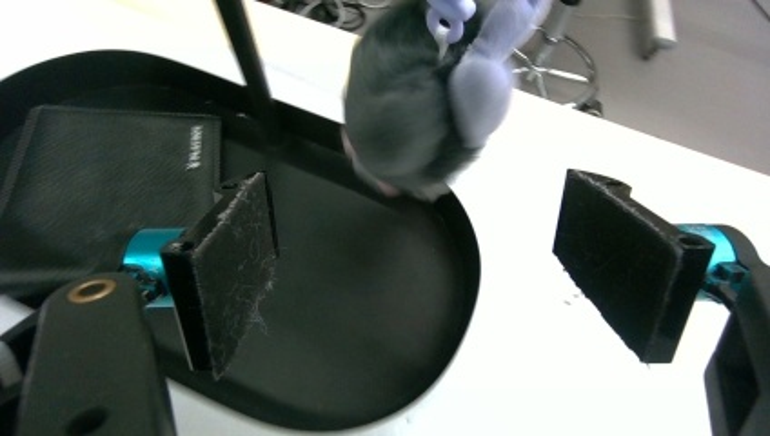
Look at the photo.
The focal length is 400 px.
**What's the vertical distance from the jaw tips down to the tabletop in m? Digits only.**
0.107

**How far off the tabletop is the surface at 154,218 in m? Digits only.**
0.023

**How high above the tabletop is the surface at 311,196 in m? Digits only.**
0.000

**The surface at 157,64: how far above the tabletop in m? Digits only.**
0.026

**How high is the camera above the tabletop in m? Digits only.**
0.208

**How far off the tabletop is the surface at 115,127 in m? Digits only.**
0.025

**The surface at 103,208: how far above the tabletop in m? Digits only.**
0.028

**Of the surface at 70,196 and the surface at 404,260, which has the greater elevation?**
surface at 70,196

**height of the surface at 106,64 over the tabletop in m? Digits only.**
0.023

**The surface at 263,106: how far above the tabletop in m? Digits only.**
0.038

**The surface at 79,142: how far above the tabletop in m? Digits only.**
0.029

